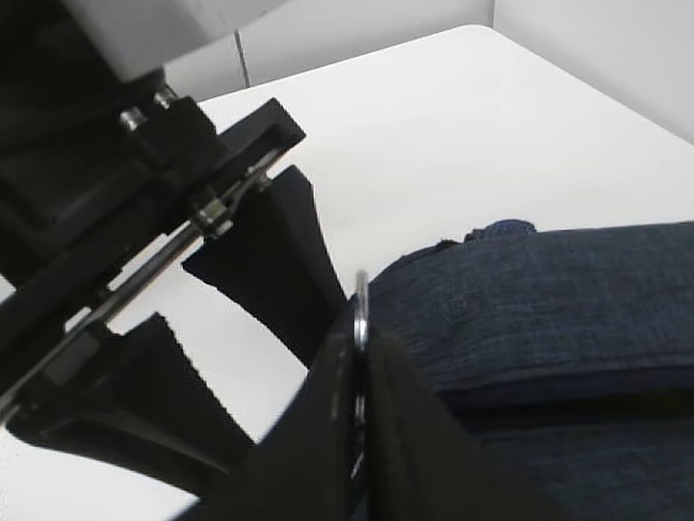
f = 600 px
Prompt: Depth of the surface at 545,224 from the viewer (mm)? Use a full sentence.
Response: From the lens, the surface at 545,224 is about 536 mm away.

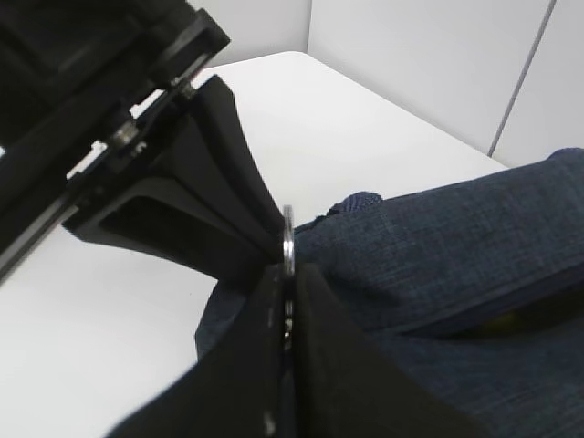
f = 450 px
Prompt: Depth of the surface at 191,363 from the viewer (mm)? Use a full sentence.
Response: From the lens, the surface at 191,363 is about 341 mm away.

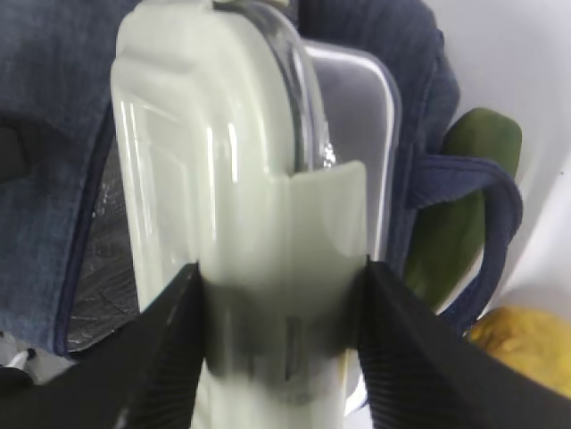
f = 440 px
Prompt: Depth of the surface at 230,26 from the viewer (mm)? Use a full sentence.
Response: From the lens, the surface at 230,26 is about 88 mm away.

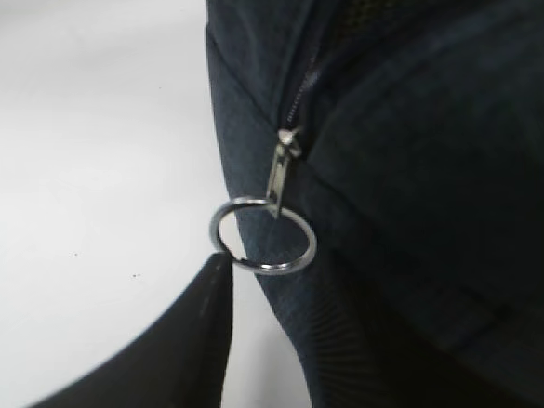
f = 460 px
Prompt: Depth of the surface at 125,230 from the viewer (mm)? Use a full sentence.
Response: From the lens, the surface at 125,230 is about 221 mm away.

